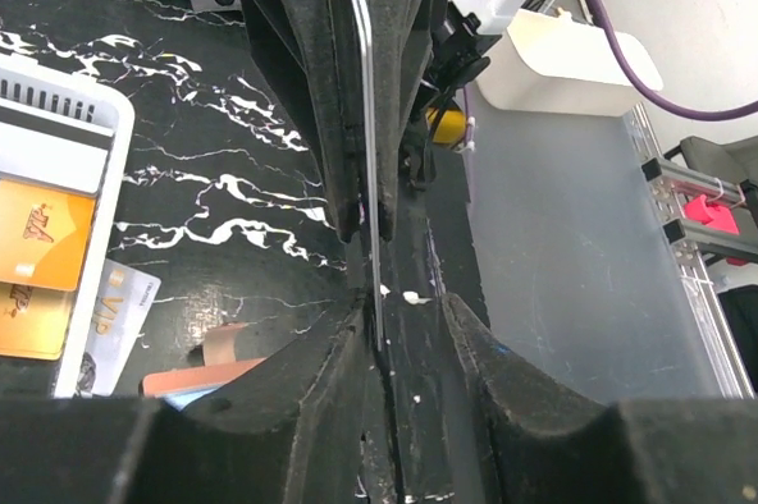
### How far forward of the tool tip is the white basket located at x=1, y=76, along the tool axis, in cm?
22.4 centimetres

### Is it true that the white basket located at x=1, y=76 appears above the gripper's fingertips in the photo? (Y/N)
Y

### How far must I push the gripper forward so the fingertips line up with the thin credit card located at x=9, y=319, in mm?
79 millimetres

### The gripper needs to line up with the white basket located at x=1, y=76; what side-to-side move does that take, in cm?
26.1 centimetres left

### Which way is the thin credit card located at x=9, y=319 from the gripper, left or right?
left

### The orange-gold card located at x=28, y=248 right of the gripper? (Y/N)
N

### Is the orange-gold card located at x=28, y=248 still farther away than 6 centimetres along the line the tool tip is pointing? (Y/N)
Y

